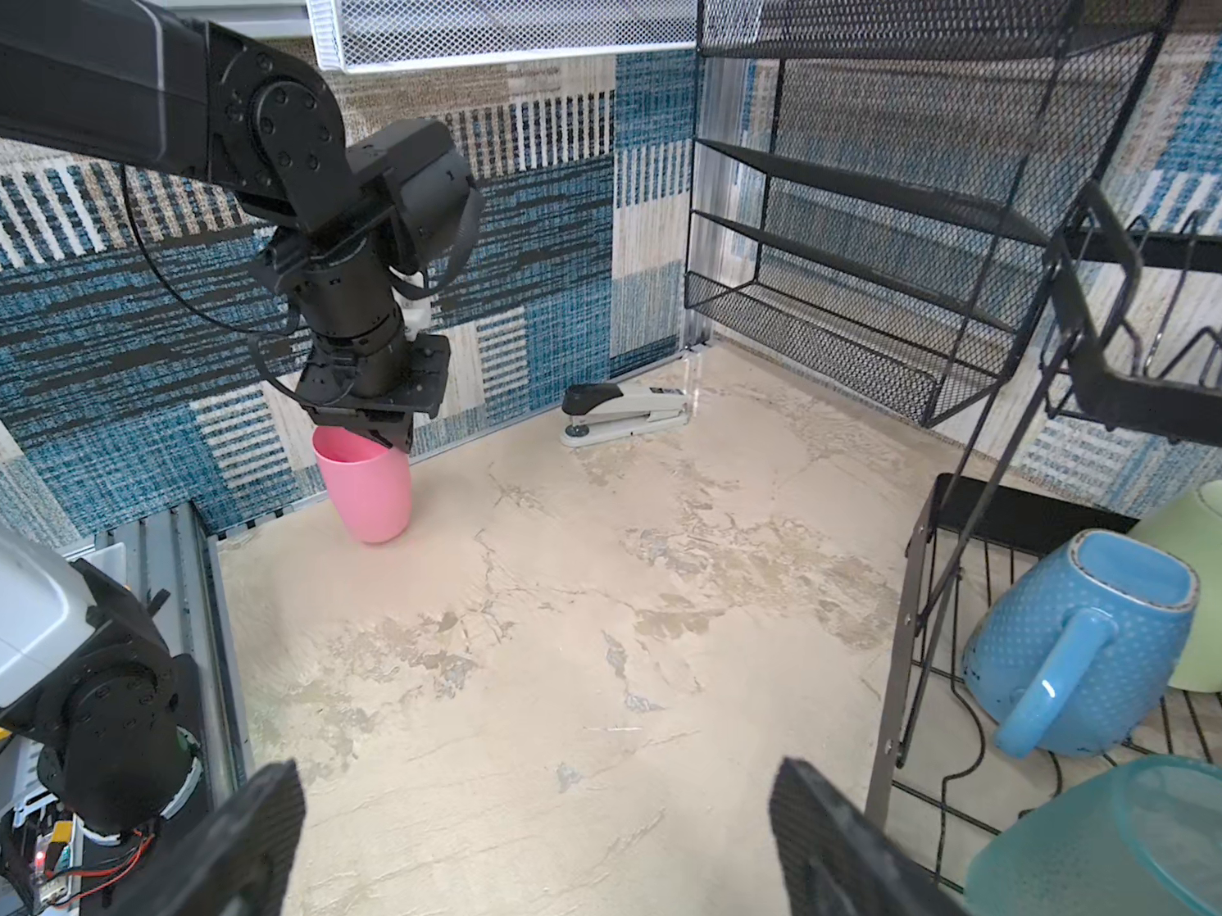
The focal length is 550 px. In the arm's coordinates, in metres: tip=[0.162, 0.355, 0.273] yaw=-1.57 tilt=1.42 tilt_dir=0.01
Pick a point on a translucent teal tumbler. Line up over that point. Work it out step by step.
Translucent teal tumbler: pixel (1163, 875)
Where the gripper would land: below the picture
Gap right in the picture ~ 0.206 m
Gap up in the picture ~ 0.036 m
Picture right, in the arm's axes = (cos(yaw), sin(yaw)) = (cos(-1.57), sin(-1.57)) = (0.001, -1.000)
Picture up, in the arm's axes = (-sin(yaw), cos(yaw)) = (1.000, 0.001)
Move = gap right * picture right + gap up * picture up = 0.206 * (0.001, -1.000) + 0.036 * (1.000, 0.001) = (0.036, -0.206) m
Goal = tip + move = (0.162, 0.355) + (0.036, -0.206) = (0.198, 0.149) m
Length of the move = sqrt(0.036**2 + (-0.206)**2) = 0.209 m
Lined up already (within 0.02 m)? 0.209 >= 0.02, so no
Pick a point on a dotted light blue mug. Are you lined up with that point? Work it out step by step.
Dotted light blue mug: pixel (1076, 646)
Where the gripper would land: below the picture
Gap right in the picture ~ 0.270 m
Gap up in the picture ~ 0.143 m
Picture right, in the arm's axes = (cos(yaw), sin(yaw)) = (cos(-1.57), sin(-1.57)) = (0.001, -1.000)
Picture up, in the arm's axes = (-sin(yaw), cos(yaw)) = (1.000, 0.001)
Move = gap right * picture right + gap up * picture up = 0.270 * (0.001, -1.000) + 0.143 * (1.000, 0.001) = (0.143, -0.270) m
Goal = tip + move = (0.162, 0.355) + (0.143, -0.270) = (0.305, 0.085) m
Length of the move = sqrt(0.143**2 + (-0.270)**2) = 0.306 m
Lined up (within 0.02 m)? 0.306 >= 0.02, so no
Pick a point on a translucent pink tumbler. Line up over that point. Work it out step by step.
Translucent pink tumbler: pixel (365, 473)
Where the gripper would land: below the picture
Gap right in the picture ~ -0.156 m
Gap up in the picture ~ 0.336 m
Picture right, in the arm's axes = (cos(yaw), sin(yaw)) = (cos(-1.57), sin(-1.57)) = (0.001, -1.000)
Picture up, in the arm's axes = (-sin(yaw), cos(yaw)) = (1.000, 0.001)
Move = gap right * picture right + gap up * picture up = -0.156 * (0.001, -1.000) + 0.336 * (1.000, 0.001) = (0.336, 0.156) m
Goal = tip + move = (0.162, 0.355) + (0.336, 0.156) = (0.498, 0.511) m
Length of the move = sqrt(0.336**2 + 0.156**2) = 0.370 m
Lined up already (within 0.02 m)? 0.370 >= 0.02, so no
